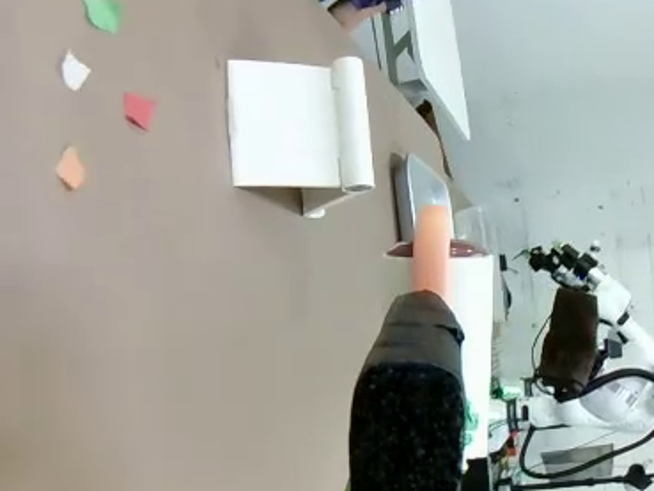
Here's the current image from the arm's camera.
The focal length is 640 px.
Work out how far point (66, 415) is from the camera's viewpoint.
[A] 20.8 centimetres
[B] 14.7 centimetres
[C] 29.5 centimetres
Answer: [C]
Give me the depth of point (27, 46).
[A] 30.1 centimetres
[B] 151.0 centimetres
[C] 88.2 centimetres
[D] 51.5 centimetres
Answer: [A]
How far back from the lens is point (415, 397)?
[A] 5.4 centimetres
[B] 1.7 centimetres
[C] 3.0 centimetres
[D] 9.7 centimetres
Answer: [D]
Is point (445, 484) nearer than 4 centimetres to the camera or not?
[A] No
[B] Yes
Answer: [A]
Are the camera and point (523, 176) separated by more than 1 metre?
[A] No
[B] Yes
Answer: [B]
